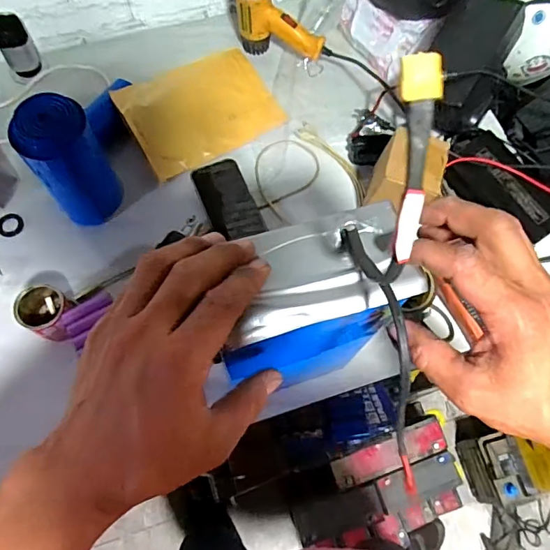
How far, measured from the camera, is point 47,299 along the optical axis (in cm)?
66.4

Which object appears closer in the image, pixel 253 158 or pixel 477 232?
pixel 477 232

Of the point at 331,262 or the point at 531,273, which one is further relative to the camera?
the point at 331,262

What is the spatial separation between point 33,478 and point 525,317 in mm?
288

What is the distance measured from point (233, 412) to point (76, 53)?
0.836 m

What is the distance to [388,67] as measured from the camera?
2.684 feet

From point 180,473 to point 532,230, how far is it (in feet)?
2.114

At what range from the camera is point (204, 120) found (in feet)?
2.612

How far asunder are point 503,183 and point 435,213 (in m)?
0.474

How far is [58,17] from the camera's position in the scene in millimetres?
804

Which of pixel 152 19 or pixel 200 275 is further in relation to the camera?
pixel 152 19

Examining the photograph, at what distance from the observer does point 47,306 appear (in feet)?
2.182

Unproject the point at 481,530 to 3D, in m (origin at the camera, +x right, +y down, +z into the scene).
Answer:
(0.558, 0.687, 1.252)

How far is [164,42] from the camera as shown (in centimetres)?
87.3

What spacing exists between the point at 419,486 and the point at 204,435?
101.8 centimetres

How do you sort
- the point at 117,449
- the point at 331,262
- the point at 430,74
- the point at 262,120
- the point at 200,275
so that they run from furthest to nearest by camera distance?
the point at 262,120 > the point at 331,262 > the point at 200,275 > the point at 117,449 > the point at 430,74

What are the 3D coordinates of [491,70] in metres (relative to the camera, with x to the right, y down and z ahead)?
(0.347, -0.327, 0.744)

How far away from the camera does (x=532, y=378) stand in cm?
27.4

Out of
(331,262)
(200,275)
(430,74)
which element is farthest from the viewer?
(331,262)

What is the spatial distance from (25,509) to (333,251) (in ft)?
0.788

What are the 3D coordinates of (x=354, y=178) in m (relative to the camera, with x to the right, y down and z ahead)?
(0.133, -0.160, 0.771)

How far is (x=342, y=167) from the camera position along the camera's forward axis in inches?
30.71

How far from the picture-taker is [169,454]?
25.0 centimetres
